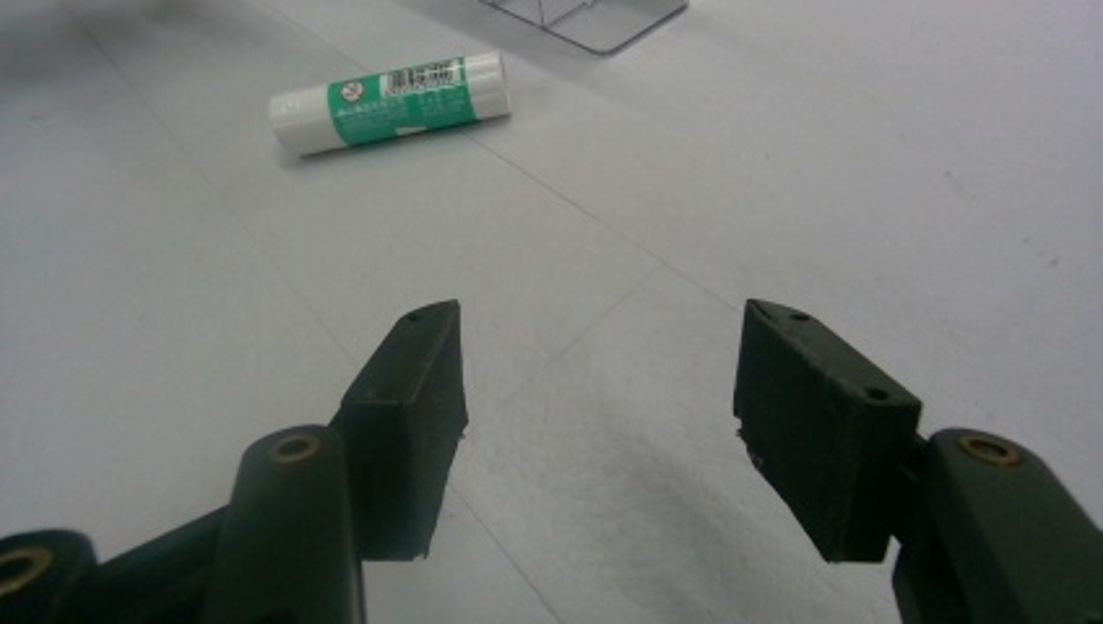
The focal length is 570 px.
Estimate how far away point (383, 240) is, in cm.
20.8
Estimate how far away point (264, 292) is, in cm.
20.2
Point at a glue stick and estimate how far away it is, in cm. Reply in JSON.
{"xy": [388, 100], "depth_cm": 22.3}
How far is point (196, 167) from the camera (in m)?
0.255
